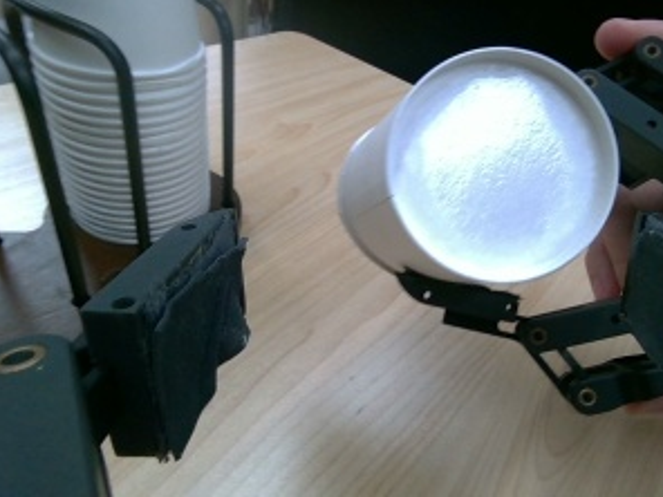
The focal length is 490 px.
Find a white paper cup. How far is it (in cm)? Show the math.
Pixel: (478, 177)
Endpoints: (406, 97), (566, 263)
Span in the image = √((566 − 406)² + (263 − 97)²) = 231 px
Actual span ≈ 5.2 cm
Distance from the camera = focal length × actual span ÷ span in the image = 490 × 5.2 ÷ 231 = 11.0 cm
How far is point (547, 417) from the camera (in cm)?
24.2
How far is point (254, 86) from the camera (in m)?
0.469
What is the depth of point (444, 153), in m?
0.111
